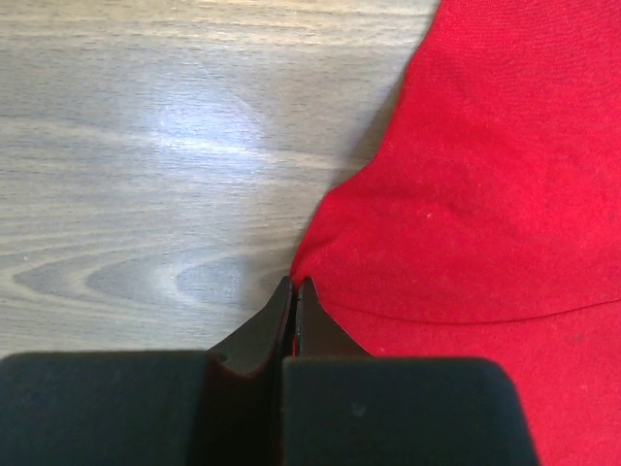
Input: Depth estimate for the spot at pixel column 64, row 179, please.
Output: 13.9cm
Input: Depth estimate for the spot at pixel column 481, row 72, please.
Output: 13.2cm
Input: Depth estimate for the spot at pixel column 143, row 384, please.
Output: 3.2cm
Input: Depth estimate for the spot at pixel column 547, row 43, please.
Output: 13.0cm
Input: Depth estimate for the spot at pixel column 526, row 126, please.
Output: 13.7cm
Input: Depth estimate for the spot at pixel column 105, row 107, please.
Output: 13.3cm
